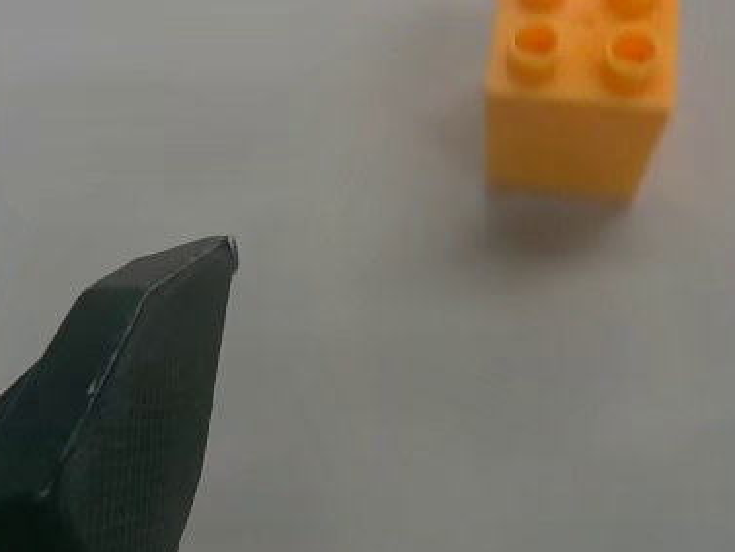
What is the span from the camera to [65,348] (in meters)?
0.07

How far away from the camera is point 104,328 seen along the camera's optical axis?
0.229 ft

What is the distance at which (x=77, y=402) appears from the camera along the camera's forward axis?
0.208ft

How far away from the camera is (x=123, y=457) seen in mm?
68

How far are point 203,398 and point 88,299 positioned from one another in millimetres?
21

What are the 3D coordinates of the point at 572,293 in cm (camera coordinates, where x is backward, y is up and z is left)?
(-14.0, -0.3, -3.8)

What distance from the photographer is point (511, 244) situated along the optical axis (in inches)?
5.75

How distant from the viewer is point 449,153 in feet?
0.50

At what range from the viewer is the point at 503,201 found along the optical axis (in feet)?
0.49

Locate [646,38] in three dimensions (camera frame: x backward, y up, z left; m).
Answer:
(-0.122, 0.039, -0.046)

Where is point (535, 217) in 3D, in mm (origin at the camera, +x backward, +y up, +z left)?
(-147, 11, -32)

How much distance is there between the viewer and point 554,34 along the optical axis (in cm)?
12.7

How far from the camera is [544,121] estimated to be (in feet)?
0.43
